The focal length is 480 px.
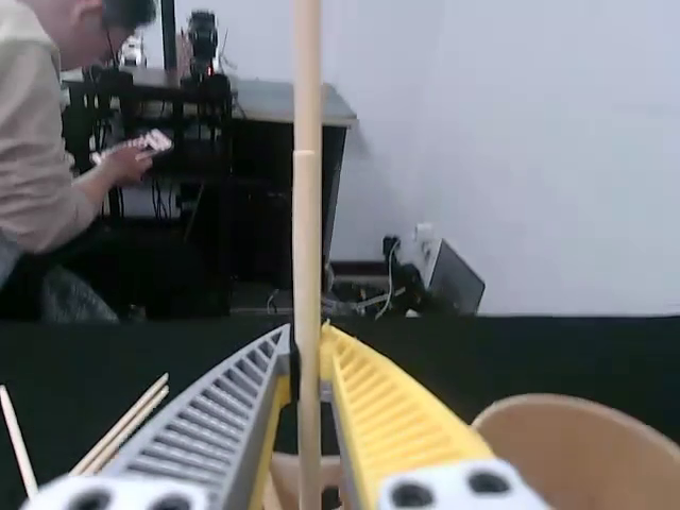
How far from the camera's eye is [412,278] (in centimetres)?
158.6

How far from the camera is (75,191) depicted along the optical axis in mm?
721

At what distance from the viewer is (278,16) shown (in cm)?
156.6

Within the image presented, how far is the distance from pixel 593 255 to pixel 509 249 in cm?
25.6

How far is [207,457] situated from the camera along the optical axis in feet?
0.270

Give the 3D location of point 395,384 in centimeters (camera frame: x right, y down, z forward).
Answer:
(1.2, 2.8, 10.3)

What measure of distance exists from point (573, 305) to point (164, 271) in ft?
2.715

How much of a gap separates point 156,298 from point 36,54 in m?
0.522

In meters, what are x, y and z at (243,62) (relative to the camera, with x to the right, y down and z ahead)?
(-0.322, -0.654, 1.631)

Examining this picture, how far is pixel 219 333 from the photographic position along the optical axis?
1.502 ft

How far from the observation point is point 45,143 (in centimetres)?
63.7

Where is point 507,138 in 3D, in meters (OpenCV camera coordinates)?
(0.404, -0.280, 1.156)

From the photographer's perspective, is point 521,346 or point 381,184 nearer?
point 521,346

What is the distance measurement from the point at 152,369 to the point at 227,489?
1.192 feet

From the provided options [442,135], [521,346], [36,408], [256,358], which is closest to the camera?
[256,358]

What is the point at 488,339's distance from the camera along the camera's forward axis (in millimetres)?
532

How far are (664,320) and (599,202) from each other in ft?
1.108

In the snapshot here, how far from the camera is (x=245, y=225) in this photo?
5.414 feet

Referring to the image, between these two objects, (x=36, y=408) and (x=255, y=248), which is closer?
(x=36, y=408)

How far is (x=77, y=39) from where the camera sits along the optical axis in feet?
2.381

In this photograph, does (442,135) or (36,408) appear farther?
(442,135)

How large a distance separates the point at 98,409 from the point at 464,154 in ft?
3.908

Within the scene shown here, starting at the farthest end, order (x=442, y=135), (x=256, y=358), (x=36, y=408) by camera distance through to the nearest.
(x=442, y=135) → (x=36, y=408) → (x=256, y=358)
